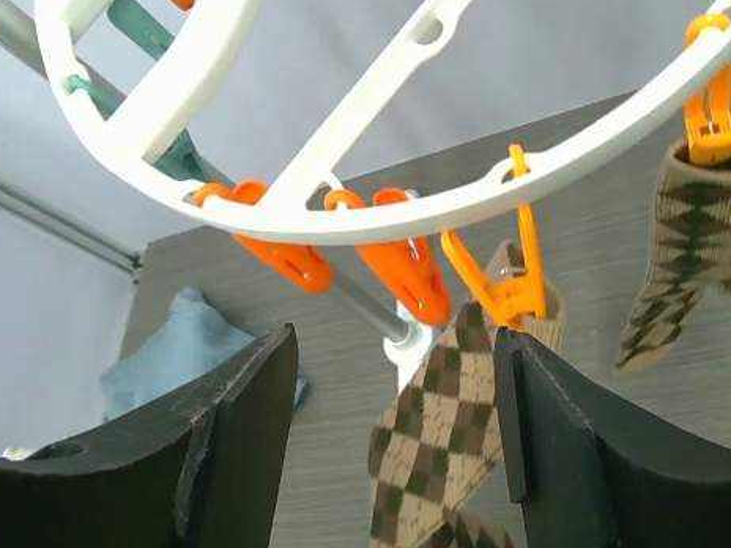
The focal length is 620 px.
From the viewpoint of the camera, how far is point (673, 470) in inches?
2.51

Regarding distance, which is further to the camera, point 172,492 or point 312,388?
point 312,388

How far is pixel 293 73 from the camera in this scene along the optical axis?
0.663 metres

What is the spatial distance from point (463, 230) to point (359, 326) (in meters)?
0.159

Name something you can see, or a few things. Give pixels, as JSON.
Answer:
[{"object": "hanger", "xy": [374, 65]}]

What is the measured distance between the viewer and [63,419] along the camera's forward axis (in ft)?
2.952

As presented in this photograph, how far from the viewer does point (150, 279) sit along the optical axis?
0.957 m

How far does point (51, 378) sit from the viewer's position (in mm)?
896

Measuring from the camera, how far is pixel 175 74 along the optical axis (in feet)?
0.832

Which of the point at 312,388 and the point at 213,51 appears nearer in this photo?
the point at 213,51

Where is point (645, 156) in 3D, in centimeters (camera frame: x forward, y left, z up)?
(60.3, -28.2, 11.9)

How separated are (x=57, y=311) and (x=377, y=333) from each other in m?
0.519

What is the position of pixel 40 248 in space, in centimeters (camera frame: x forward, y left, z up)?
(92.1, 47.0, 3.8)

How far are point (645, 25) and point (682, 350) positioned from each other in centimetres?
31.0

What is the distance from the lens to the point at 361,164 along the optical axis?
79.2cm

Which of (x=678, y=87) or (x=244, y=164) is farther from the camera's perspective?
(x=244, y=164)

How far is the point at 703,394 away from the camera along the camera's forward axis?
0.484 meters

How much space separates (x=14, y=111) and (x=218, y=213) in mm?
664
